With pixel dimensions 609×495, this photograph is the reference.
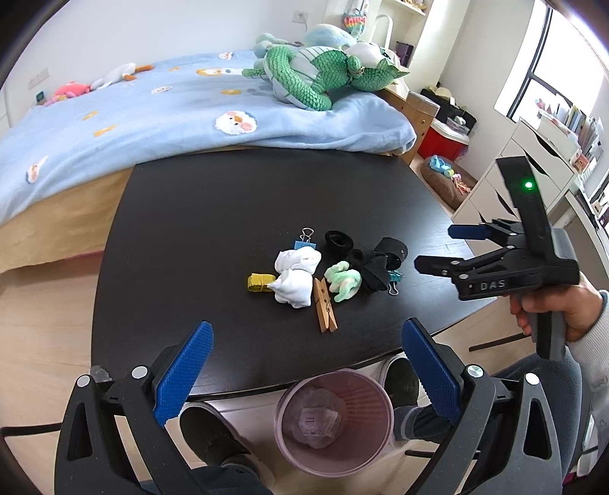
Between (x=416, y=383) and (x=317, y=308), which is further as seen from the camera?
(x=416, y=383)

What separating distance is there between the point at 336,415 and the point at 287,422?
118 mm

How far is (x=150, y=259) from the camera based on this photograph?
0.238m

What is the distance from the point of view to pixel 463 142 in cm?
125.7

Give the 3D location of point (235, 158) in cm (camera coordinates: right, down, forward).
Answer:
(-12.9, -17.9, 37.9)

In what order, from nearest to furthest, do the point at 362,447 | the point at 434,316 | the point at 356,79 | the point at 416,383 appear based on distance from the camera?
the point at 434,316 → the point at 362,447 → the point at 356,79 → the point at 416,383

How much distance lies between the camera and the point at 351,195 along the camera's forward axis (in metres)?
0.373

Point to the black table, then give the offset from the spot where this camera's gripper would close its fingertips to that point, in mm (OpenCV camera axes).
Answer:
[228,198], offset (-113, -121, 187)

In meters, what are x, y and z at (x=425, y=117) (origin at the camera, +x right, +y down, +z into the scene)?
(0.283, -0.338, 0.438)

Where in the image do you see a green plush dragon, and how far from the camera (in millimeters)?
(316, 72), 419 millimeters

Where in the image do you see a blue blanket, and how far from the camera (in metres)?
(190, 114), 0.376 metres

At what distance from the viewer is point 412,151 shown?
1.713 feet

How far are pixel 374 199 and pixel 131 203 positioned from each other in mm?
398

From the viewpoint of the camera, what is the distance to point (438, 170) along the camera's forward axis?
3.860 ft

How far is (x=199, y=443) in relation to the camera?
1.140ft

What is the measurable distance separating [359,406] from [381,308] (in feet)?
1.059

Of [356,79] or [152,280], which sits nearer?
[152,280]

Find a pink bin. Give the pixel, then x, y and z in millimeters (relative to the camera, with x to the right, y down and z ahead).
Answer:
(335,419), at (66, 381, 458)

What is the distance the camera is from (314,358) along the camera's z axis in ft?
0.707

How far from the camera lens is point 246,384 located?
0.619 feet

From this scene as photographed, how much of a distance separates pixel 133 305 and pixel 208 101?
21.47 inches
